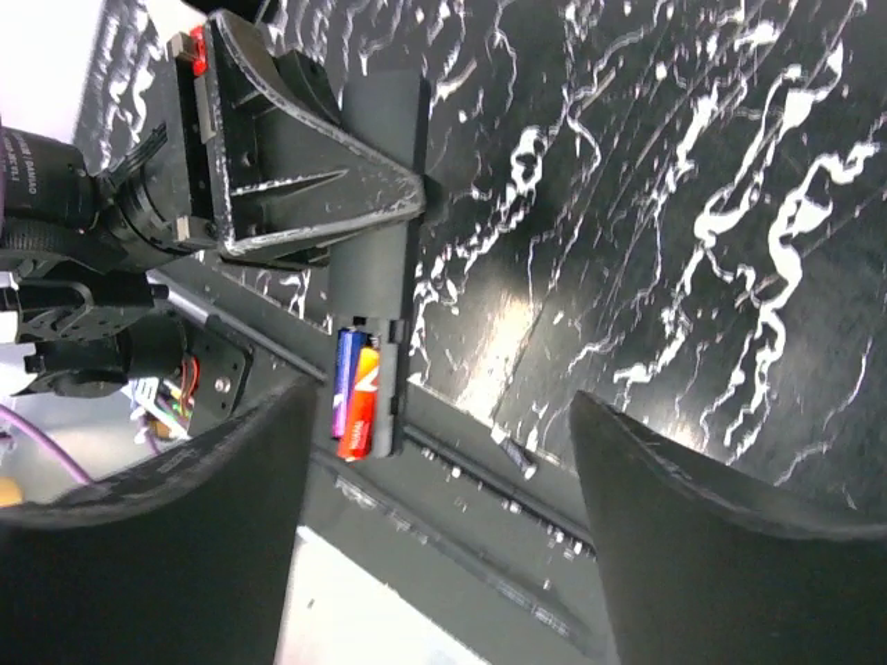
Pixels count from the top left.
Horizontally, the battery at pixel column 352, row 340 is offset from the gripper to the left.
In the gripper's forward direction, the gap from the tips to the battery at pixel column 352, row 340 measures 5.7 centimeters.
